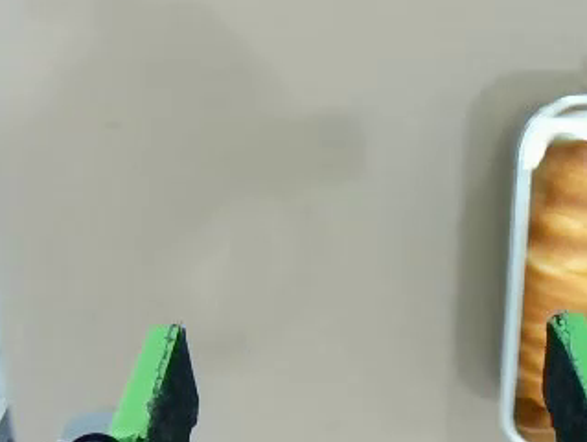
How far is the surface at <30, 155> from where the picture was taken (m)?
0.338
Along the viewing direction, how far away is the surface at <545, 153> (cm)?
31.3
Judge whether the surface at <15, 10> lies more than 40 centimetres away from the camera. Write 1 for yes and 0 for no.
0
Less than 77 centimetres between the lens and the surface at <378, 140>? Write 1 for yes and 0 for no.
1
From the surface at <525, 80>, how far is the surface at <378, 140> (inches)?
3.2
